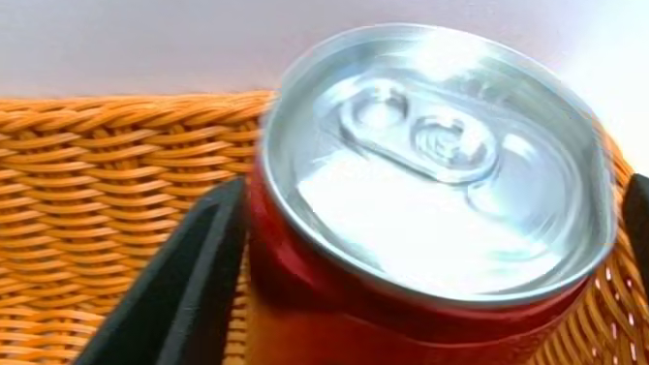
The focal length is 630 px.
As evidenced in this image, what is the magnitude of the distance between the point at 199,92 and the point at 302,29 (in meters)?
0.045

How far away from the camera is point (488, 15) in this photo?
0.207 m

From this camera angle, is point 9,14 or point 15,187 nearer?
point 9,14

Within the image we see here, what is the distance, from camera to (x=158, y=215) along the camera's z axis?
0.232 metres

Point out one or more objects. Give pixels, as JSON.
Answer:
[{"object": "red drink can", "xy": [394, 327]}]

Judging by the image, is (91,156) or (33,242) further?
(33,242)

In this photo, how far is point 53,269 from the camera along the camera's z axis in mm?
247

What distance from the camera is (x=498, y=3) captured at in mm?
203

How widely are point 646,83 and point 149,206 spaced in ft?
0.614

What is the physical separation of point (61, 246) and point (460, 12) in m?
0.166

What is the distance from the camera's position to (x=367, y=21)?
206 millimetres

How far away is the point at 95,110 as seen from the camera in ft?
0.684

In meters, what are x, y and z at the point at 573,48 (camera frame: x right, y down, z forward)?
(0.087, -0.047, 0.216)

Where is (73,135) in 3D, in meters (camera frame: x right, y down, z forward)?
(-0.080, -0.015, 0.212)

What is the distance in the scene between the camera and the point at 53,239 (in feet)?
0.785

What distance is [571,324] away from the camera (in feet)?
0.619

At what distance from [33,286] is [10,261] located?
13mm
